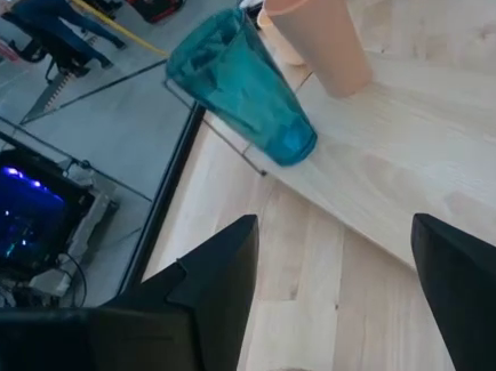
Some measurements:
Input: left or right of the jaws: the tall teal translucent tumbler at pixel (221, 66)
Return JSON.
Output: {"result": "left"}
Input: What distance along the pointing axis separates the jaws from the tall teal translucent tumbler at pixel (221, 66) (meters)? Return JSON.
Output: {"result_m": 0.213}
